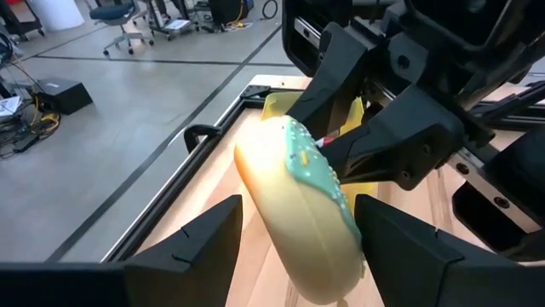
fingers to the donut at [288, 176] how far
1.3 inches.

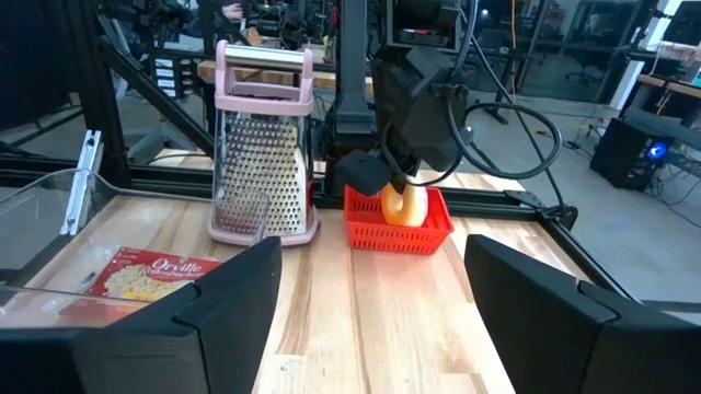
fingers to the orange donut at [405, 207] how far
15.3 inches.

